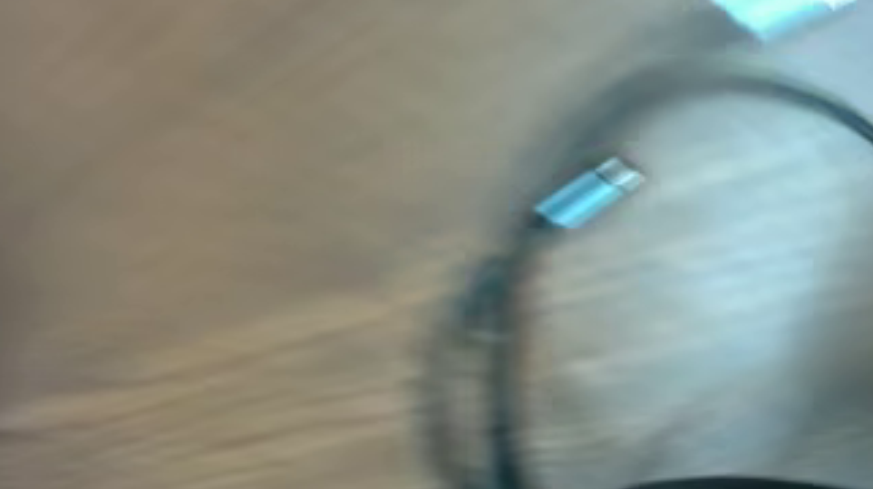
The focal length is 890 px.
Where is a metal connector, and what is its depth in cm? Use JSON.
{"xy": [602, 186], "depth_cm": 27.4}
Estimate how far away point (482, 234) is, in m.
0.29
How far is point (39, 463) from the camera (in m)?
0.37
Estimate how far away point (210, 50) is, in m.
0.32
